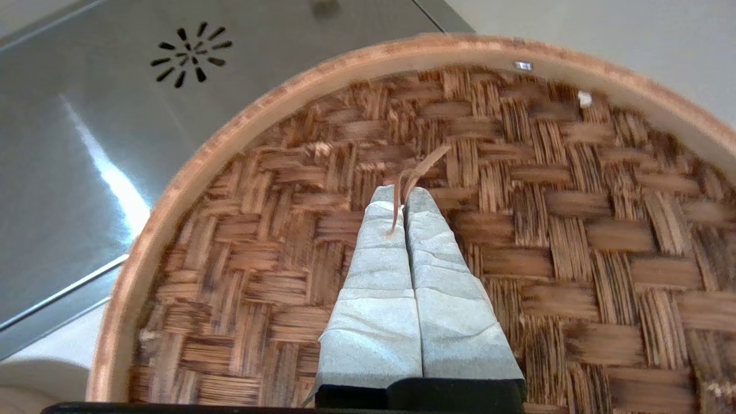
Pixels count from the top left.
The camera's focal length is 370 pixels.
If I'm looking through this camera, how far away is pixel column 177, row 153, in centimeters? Roughly 28.2 centimeters.
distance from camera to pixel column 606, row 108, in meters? It's 0.154 meters away.
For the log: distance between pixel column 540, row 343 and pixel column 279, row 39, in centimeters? It comes to 30.3 centimeters.
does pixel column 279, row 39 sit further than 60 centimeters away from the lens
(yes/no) No.
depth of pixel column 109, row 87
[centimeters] Roughly 32.5 centimeters.
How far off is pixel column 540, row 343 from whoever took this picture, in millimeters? Somewhere near 121 millimeters.
